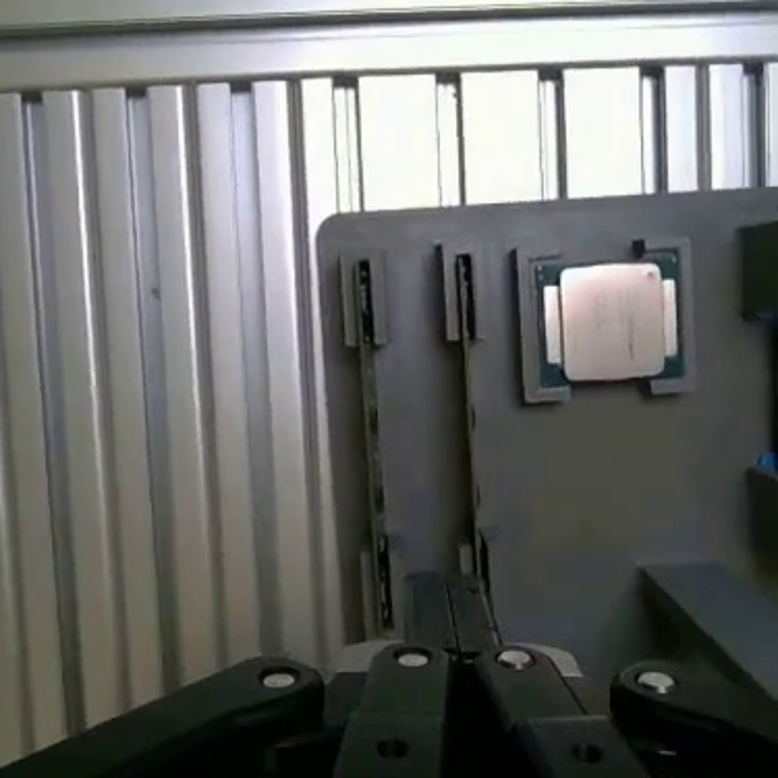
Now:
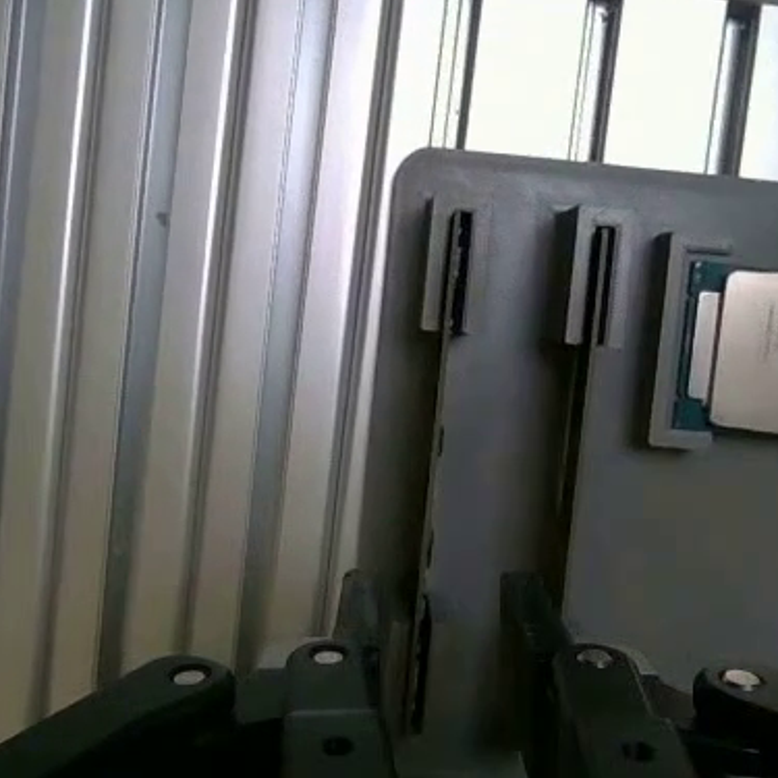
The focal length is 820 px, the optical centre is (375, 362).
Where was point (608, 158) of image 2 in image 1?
[468, 197]
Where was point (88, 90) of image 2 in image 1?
[87, 210]
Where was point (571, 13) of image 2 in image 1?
[425, 97]
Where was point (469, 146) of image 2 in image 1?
[366, 206]
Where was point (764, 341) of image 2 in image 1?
[595, 315]
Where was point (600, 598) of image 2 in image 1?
[513, 518]
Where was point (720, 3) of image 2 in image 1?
[532, 72]
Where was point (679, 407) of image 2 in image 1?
[543, 372]
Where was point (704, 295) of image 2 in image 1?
[547, 289]
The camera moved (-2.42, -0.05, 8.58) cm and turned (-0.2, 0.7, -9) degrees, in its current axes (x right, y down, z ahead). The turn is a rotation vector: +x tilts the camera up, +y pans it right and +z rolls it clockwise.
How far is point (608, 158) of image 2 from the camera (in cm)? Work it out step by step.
Match in image 1: (468, 197)
Lens distortion: small
Without the rotation = (468, 197) rotated by (0.2, -0.7, 9) degrees = (483, 210)
Shift in x = 483 − 608 = -125 px
Pixels from centre = 483 − 375 = 108 px
Depth = (focal length × move right − pixels from centre × move ahead) ÷ shift = (820 × (-2.42) − 108 × 8.58) ÷ (-125) = (-1984.4 − 926.64) ÷ (-125) = -2911.04 ÷ (-125) = 23.3 cm
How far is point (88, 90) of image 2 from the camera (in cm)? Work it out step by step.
Match in image 1: (87, 210)
Lens distortion: small
Without the rotation = (87, 210) rotated by (0.2, -0.7, 9) degrees = (103, 162)
Shift in y = 162 − 90 = 72 px
Pixels from centre = 162 − 362 = -200 px
Depth = (focal length × move down − pixels from centre × move ahead) ÷ shift = (820 × (-0.05) − (-200) × 8.58) ÷ 72 = (-41 − (-1716)) ÷ 72 = 1675 ÷ 72 = 23.3 cm
